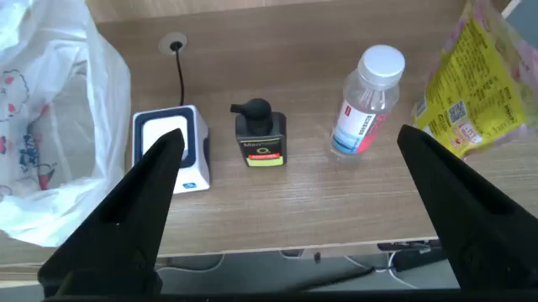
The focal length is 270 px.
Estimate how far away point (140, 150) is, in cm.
37.9
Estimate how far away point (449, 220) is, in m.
0.09
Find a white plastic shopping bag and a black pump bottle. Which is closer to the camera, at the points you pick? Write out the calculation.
White plastic shopping bag: at (50, 126), depth ≈ 47.6 cm
Black pump bottle: at (261, 138), depth ≈ 33.8 cm
Depths: 33.8 < 47.6
Closer to the camera: black pump bottle
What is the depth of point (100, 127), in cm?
39.2
